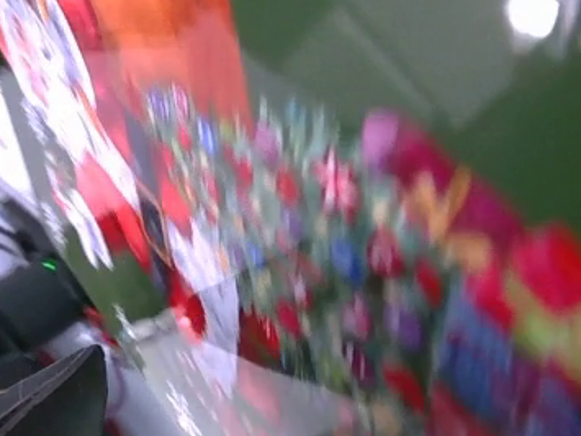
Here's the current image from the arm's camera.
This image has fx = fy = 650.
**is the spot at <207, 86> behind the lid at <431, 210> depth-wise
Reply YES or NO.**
YES

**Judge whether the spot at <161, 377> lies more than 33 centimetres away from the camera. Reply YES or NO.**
NO

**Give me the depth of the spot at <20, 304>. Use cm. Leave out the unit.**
46.8

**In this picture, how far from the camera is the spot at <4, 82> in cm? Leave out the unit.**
15.8

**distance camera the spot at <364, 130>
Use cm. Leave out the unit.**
5.1

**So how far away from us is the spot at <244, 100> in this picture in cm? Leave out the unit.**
6.4

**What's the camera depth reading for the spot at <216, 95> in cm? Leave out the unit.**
6.9

